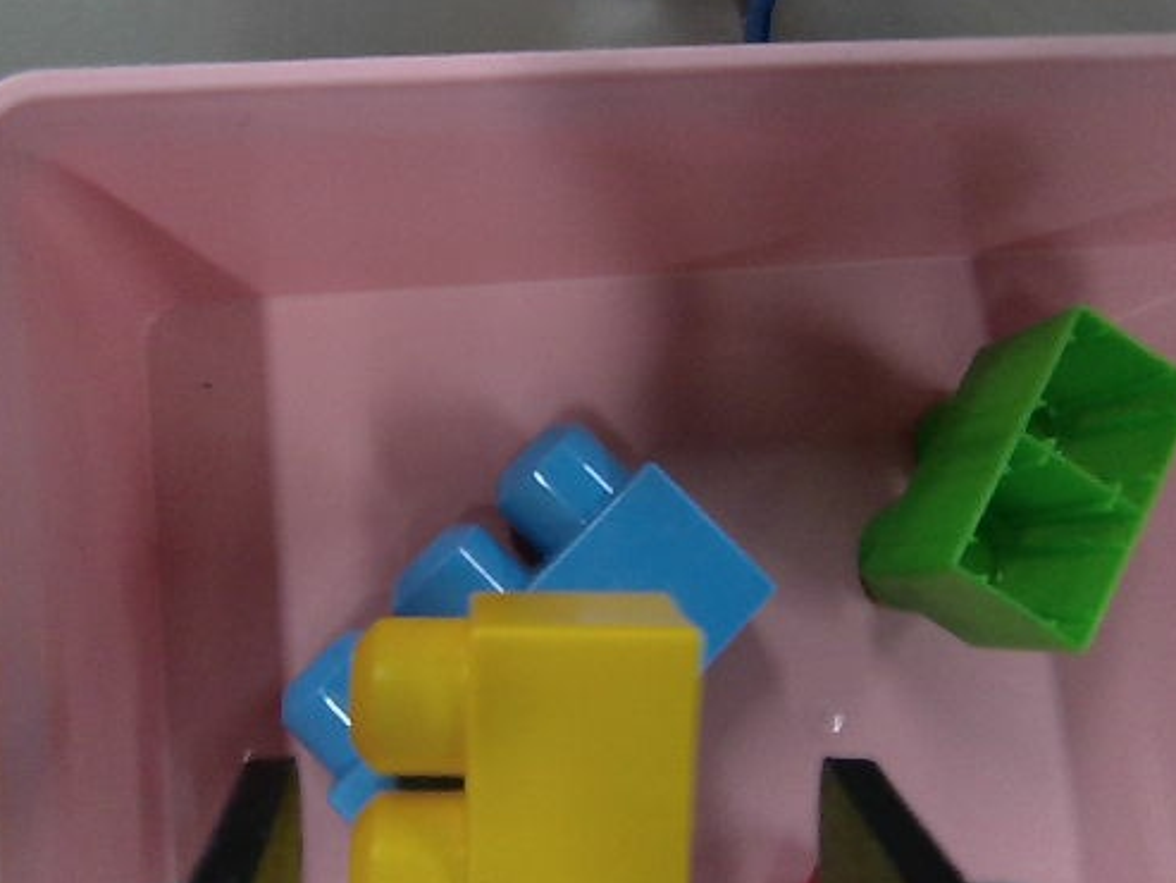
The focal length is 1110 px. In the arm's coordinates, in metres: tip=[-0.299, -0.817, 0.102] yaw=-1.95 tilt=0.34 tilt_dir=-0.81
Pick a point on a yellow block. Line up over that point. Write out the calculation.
Yellow block: at (556, 698)
Going straight down, the gripper lands at: (571, 795)
Offset right in the image ≈ -0.006 m
Offset up in the image ≈ 0.015 m
Image right, in the arm's axes = (cos(yaw), sin(yaw)) = (cos(-1.95), sin(-1.95)) = (-0.370, -0.929)
Image up, in the arm's axes = (-sin(yaw), cos(yaw)) = (0.929, -0.370)
Move = offset right × image right + offset up × image up = -0.006 × (-0.370, -0.929) + 0.015 × (0.929, -0.370) = (0.016, 0.000) m
Target = tip + move = (-0.299, -0.817) + (0.016, 0.000) = (-0.283, -0.817) m
Distance to move = √(0.016² + 0.000²) = 0.016 m
Lined up already (within 0.02 m)? 0.016 < 0.02, so yes
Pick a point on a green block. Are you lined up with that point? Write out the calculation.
Green block: at (1007, 542)
Going straight down, the gripper lands at: (571, 795)
Offset right in the image ≈ 0.114 m
Offset up in the image ≈ 0.039 m
Image right, in the arm's axes = (cos(yaw), sin(yaw)) = (cos(-1.95), sin(-1.95)) = (-0.370, -0.929)
Image up, in the arm's axes = (-sin(yaw), cos(yaw)) = (0.929, -0.370)
Move = offset right × image right + offset up × image up = 0.114 × (-0.370, -0.929) + 0.039 × (0.929, -0.370) = (-0.006, -0.120) m
Target = tip + move = (-0.299, -0.817) + (-0.006, -0.120) = (-0.305, -0.937) m
Distance to move = √((-0.006)² + (-0.120)²) = 0.120 m
Lined up (within 0.02 m)? 0.120 ≥ 0.02, so no
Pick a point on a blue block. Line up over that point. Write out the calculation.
Blue block: at (604, 526)
Going straight down, the gripper lands at: (571, 795)
Offset right in the image ≈ 0.022 m
Offset up in the image ≈ 0.043 m
Image right, in the arm's axes = (cos(yaw), sin(yaw)) = (cos(-1.95), sin(-1.95)) = (-0.370, -0.929)
Image up, in the arm's axes = (-sin(yaw), cos(yaw)) = (0.929, -0.370)
Move = offset right × image right + offset up × image up = 0.022 × (-0.370, -0.929) + 0.043 × (0.929, -0.370) = (0.032, -0.036) m
Target = tip + move = (-0.299, -0.817) + (0.032, -0.036) = (-0.267, -0.853) m
Distance to move = √(0.032² + (-0.036)²) = 0.048 m
Lined up already (within 0.02 m)? 0.048 ≥ 0.02, so no
